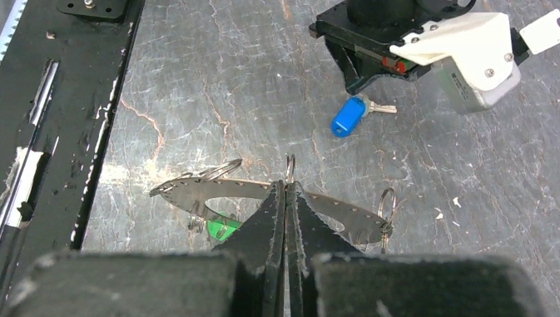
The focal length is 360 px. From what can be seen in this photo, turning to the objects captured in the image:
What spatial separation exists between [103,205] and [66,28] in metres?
0.201

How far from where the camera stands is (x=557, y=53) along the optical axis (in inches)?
17.22

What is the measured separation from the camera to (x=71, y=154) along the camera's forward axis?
344mm

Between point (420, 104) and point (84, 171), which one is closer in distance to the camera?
point (84, 171)

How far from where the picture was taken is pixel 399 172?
0.365m

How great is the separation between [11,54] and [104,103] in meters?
0.111

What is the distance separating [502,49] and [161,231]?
29.8cm

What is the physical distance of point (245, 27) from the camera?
0.410 metres

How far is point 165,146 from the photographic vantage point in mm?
355

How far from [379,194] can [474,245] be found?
0.105 metres

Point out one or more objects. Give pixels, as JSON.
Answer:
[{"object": "keyring", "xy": [214, 190]}]

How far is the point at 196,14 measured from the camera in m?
0.410

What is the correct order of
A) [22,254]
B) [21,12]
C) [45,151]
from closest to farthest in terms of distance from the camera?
[22,254] < [45,151] < [21,12]

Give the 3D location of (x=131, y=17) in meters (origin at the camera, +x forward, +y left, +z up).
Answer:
(0.401, 0.166, 0.159)

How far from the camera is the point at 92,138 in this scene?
351 millimetres

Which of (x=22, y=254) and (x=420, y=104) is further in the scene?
(x=420, y=104)

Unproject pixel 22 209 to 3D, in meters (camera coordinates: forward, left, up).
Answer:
(0.323, 0.227, -0.045)

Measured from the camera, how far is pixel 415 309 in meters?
0.031
